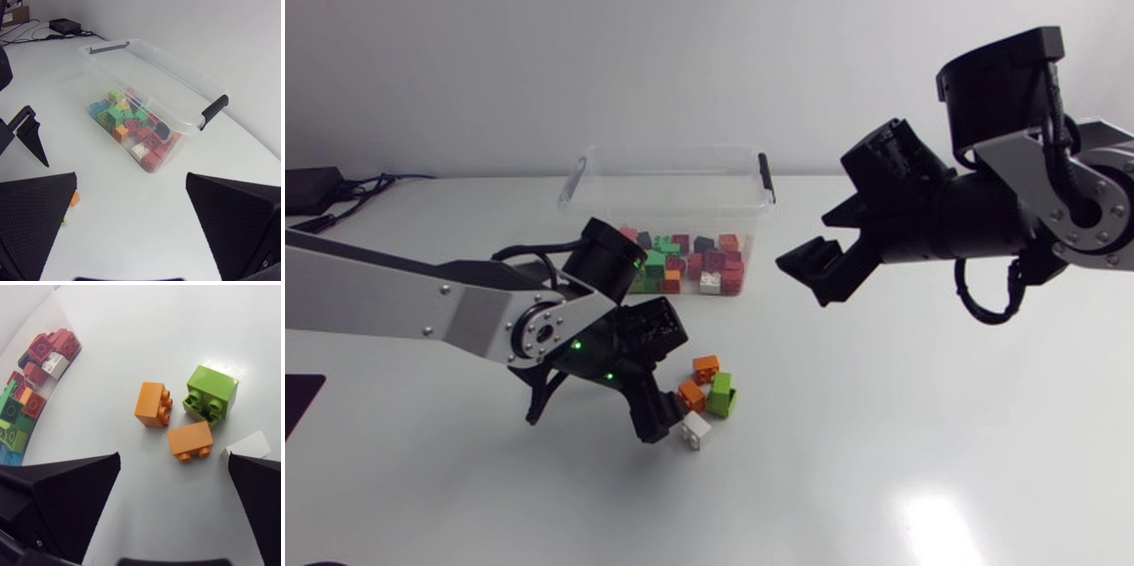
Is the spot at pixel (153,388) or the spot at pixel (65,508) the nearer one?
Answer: The spot at pixel (65,508).
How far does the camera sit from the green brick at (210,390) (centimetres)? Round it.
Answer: 11 centimeters.
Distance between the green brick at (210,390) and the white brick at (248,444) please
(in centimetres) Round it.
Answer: 5 centimeters.
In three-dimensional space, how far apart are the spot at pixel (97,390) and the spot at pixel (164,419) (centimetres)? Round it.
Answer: 10 centimeters.
